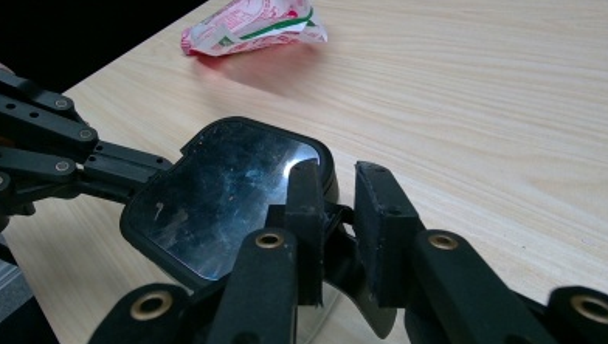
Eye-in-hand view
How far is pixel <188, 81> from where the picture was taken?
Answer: 37.2 cm.
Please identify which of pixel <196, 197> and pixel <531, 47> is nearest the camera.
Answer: Pixel <196, 197>.
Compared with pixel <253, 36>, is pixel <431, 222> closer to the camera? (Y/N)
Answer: Y.
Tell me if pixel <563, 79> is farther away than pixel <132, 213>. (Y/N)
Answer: Y.
